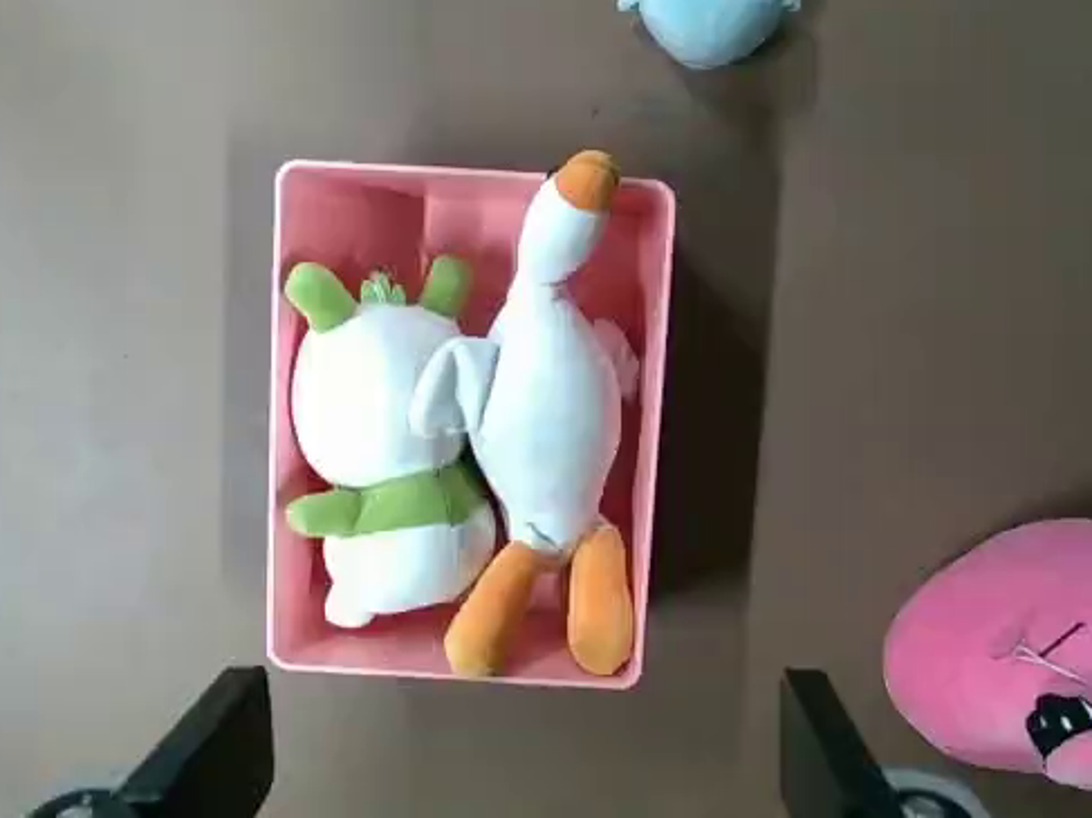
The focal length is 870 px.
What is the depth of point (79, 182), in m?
0.620
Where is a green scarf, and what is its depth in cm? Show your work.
Position in the image: (445, 494)
Opposite edges: (292, 528), (480, 487)
Size in the image = sqrt((480 - 292)^2 + (528 - 487)^2) = 192 px
Real size ≈ 12.0 cm
Depth = focal length * real size / size in the image = 870 * 12.0 / 192 = 54.4 cm
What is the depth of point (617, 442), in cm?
57.9
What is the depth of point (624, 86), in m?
0.607
